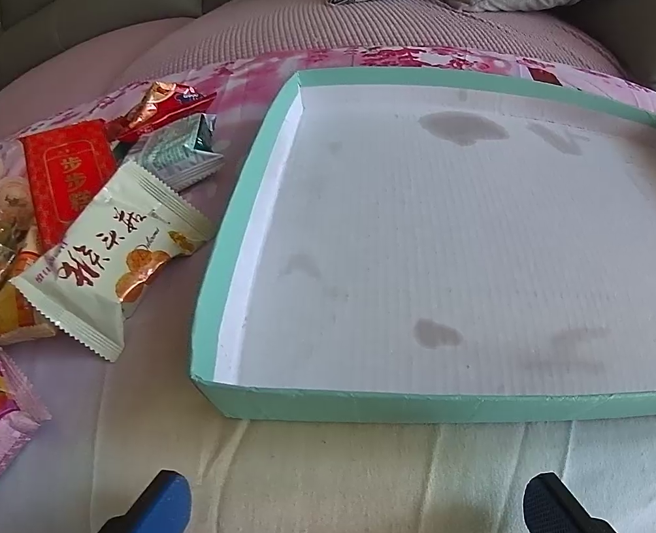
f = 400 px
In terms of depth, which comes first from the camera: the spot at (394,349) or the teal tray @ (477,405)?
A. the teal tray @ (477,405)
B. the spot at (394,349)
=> A. the teal tray @ (477,405)
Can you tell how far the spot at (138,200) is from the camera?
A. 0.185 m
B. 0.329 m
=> A. 0.185 m
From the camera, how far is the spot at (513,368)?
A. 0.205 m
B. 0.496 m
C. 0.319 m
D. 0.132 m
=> D. 0.132 m
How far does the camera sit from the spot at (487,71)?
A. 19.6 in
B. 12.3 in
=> B. 12.3 in
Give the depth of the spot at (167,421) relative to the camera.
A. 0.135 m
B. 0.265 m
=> A. 0.135 m
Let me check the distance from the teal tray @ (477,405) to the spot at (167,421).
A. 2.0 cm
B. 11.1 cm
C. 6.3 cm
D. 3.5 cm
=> B. 11.1 cm
